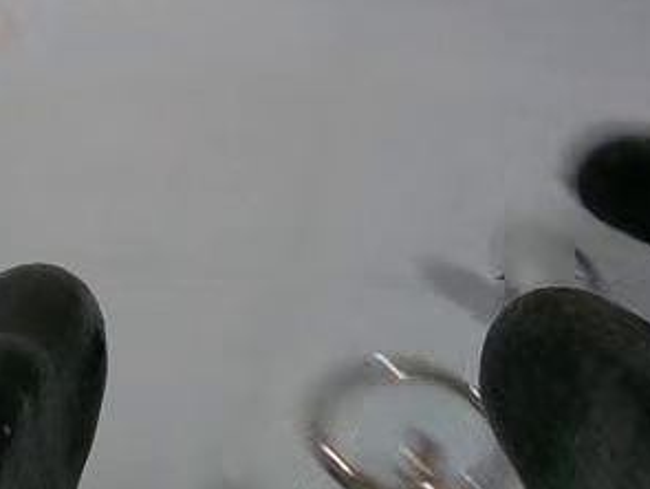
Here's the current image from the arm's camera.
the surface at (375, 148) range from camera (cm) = 31.2
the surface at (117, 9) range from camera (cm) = 40.8
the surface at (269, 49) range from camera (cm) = 38.2
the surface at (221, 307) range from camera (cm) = 22.9
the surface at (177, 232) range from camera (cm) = 25.6
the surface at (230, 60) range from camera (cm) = 36.7
